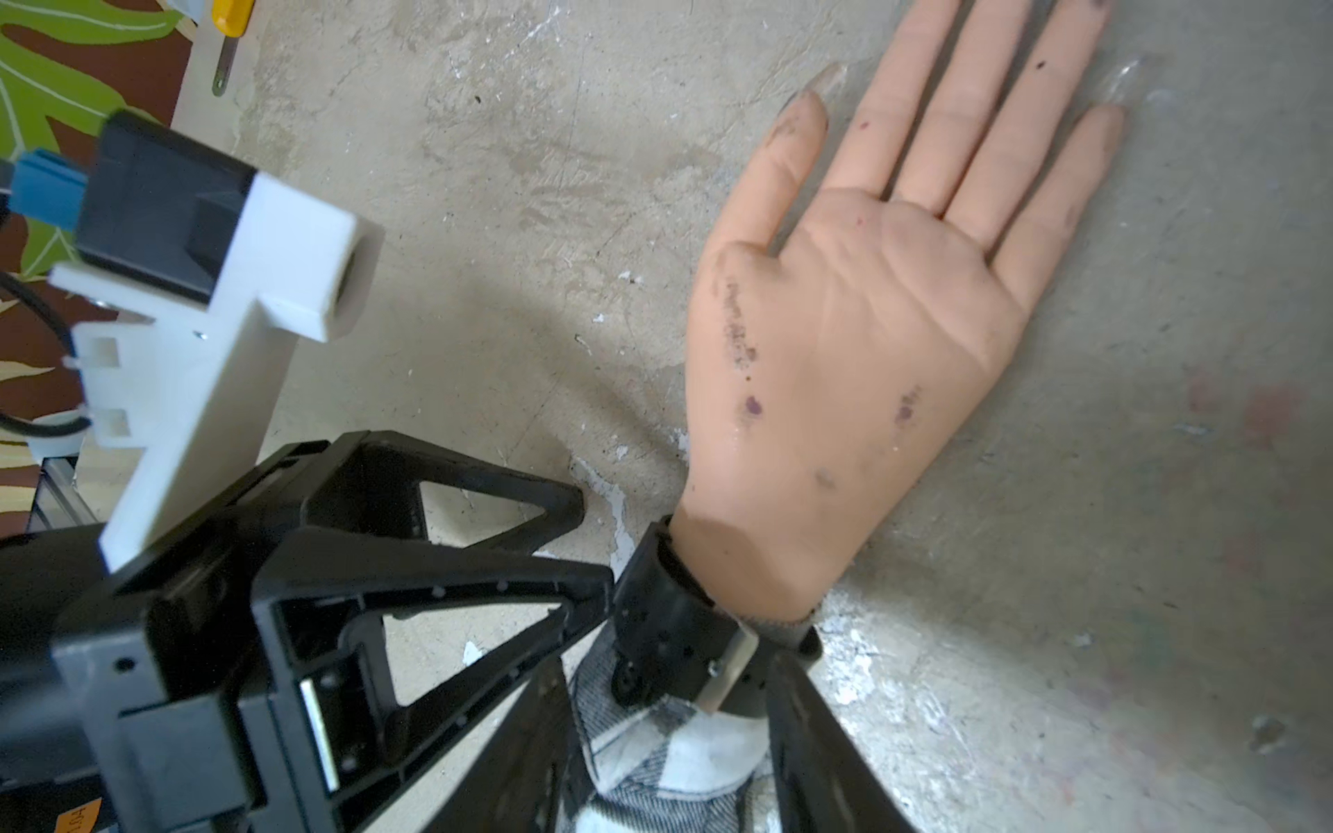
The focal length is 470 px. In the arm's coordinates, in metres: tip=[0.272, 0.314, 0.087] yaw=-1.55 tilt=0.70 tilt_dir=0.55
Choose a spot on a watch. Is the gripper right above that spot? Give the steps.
Watch: at (687, 652)
Going straight down, the gripper lands at: (706, 642)
Offset right in the image ≈ -0.005 m
Offset up in the image ≈ -0.004 m
Image right, in the arm's axes = (cos(yaw), sin(yaw)) = (cos(-1.55), sin(-1.55)) = (0.021, -1.000)
Image up, in the arm's axes = (-sin(yaw), cos(yaw)) = (1.000, 0.021)
Move = offset right × image right + offset up × image up = -0.005 × (0.021, -1.000) + (-0.004) × (1.000, 0.021) = (-0.004, 0.005) m
Goal = tip + move = (0.272, 0.314) + (-0.004, 0.005) = (0.268, 0.319) m
Length of the move = √((-0.004)² + 0.005²) = 0.006 m
Lined up (within 0.02 m)? 0.006 < 0.02, so yes
